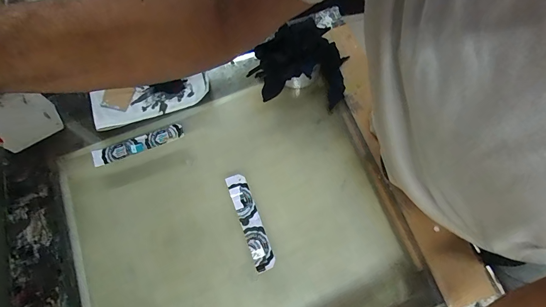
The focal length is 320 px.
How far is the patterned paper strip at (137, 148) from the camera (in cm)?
56.1
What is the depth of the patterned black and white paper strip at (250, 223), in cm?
51.4
